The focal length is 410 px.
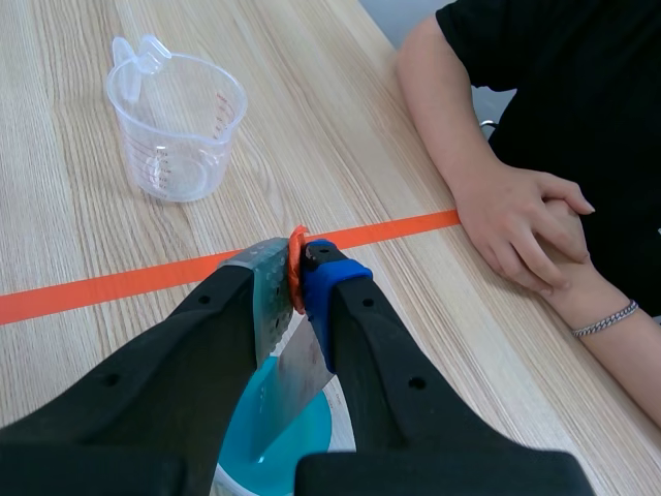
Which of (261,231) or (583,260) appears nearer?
(261,231)

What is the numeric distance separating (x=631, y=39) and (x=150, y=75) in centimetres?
48.2

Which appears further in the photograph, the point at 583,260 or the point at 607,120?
the point at 607,120

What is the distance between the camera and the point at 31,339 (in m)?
0.247

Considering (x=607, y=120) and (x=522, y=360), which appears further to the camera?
(x=607, y=120)

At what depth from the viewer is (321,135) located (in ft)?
1.498

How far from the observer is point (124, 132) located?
0.918ft

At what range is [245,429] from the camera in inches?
9.25

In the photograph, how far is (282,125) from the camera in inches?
17.38

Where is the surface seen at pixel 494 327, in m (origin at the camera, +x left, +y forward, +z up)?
(-0.152, 0.388, -0.078)

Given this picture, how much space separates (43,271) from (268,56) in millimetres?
365

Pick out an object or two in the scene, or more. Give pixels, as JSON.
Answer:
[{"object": "sheet", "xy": [302, 364]}, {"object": "blue liquid", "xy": [266, 447]}, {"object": "empty clear measuring cup", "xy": [178, 126]}]

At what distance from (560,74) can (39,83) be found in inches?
21.50

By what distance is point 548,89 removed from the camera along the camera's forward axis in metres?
0.486

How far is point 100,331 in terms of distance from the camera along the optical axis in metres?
0.264

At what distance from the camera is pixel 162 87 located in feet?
1.051

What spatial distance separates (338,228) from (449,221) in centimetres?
14.1

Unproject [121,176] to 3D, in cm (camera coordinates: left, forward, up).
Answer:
(17.9, 33.4, 5.8)
